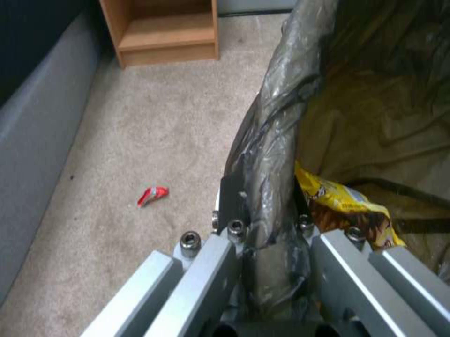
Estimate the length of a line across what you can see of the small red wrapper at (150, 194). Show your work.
Real size ≈ 7.3 cm
Edge pixels: (138, 200), (166, 187)
Size in pixels = √((166 - 138)² + (200 - 187)²) = 31 px
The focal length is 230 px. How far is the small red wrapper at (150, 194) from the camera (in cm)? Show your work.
Distance = focal length × real size / size in pixels = 230 × 7.3 / 31 = 54.2 cm
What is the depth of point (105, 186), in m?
0.608
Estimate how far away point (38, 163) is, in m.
0.545
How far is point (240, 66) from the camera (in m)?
0.882
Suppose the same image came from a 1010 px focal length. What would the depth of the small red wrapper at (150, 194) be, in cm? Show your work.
Distance = focal length × real size / size in pixels = 1010 × 7.3 / 31 = 237.8 cm
